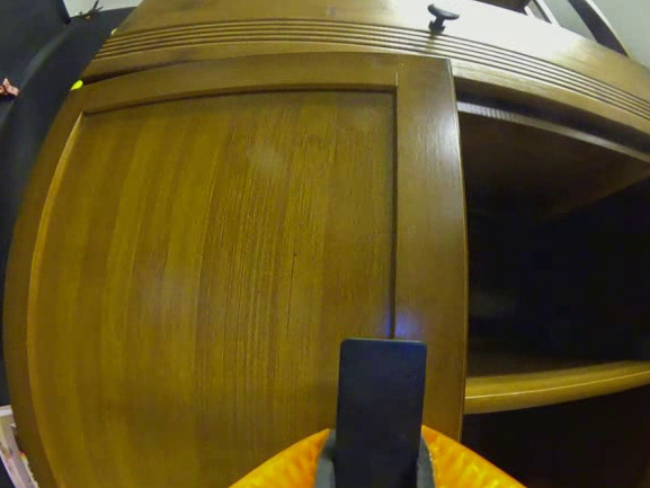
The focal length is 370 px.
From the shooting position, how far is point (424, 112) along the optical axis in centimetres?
19.5

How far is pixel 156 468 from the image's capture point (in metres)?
0.157

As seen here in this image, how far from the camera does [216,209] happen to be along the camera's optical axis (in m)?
0.189

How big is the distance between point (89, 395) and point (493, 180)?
43.8cm

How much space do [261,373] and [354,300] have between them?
63 millimetres

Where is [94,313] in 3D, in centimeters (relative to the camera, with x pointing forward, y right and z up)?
(17.8, -13.8, -4.3)

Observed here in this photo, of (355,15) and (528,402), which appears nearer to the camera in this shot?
(528,402)

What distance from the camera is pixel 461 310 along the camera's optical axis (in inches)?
6.52

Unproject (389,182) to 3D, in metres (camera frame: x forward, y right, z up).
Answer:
(0.187, 0.034, 0.038)

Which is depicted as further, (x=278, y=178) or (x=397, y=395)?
(x=278, y=178)

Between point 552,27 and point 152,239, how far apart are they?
0.418 m

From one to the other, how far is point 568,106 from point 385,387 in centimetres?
27.1

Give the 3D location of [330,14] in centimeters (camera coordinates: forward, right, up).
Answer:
(23.9, -0.3, 21.3)

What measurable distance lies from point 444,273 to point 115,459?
9.25 inches

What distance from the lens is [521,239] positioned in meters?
0.554

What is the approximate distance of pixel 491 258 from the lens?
55.8 centimetres

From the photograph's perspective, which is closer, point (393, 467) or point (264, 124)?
point (393, 467)

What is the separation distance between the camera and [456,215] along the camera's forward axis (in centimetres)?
17.7

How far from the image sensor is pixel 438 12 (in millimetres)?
220

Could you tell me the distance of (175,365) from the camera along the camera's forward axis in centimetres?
17.0

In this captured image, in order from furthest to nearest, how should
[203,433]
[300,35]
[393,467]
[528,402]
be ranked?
[300,35]
[528,402]
[203,433]
[393,467]

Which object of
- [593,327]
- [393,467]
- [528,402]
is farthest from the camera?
[593,327]

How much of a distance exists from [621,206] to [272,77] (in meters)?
0.402
